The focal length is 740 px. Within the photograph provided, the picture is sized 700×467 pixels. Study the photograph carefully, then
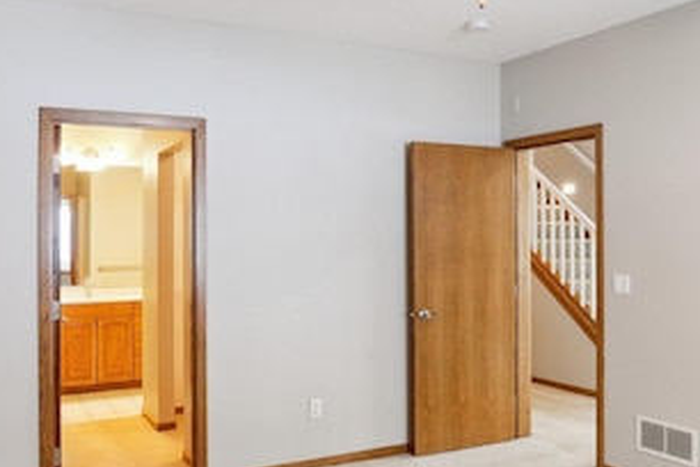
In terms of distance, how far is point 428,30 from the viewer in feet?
14.6

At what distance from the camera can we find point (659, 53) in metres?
4.01

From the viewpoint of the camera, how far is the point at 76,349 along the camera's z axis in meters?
6.75

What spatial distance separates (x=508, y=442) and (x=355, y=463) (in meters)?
1.13

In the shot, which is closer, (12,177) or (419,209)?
(12,177)

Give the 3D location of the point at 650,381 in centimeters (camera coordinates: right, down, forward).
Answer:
(171, 83, 405)

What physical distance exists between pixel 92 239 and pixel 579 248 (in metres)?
4.89

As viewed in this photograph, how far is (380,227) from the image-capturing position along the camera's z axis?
15.7 feet

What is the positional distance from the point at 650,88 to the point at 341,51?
1881 mm

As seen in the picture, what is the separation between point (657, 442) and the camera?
4.00 m

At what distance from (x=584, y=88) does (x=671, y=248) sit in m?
1.18

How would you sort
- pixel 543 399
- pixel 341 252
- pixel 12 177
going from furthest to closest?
pixel 543 399 > pixel 341 252 > pixel 12 177

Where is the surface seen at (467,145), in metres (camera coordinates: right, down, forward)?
(0.82, -0.61, 5.04)

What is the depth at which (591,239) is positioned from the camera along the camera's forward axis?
22.7ft

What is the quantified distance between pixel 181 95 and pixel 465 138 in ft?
6.52

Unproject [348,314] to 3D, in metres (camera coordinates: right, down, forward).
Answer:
(0.00, 0.52, 4.67)

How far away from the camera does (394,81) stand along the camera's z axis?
16.0 ft

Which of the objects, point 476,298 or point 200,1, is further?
point 476,298

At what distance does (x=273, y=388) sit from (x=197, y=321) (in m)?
0.63

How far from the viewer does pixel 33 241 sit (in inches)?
153

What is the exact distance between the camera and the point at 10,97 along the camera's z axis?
3.85 meters

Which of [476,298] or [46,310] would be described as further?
[476,298]

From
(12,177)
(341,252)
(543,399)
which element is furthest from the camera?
(543,399)
